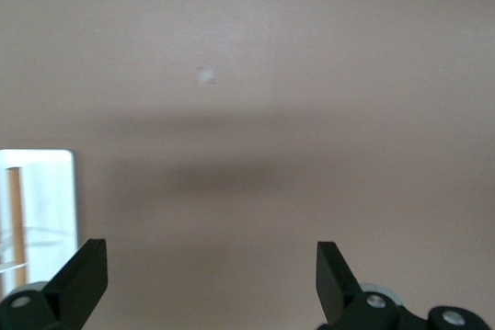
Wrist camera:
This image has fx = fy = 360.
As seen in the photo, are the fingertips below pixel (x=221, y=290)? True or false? False
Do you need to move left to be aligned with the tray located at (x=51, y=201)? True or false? True
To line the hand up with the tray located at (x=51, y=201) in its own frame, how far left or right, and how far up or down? Left: 26.0 centimeters, then down: 9.8 centimeters
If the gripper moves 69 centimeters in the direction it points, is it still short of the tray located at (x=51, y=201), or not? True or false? False
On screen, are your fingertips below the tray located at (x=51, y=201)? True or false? True
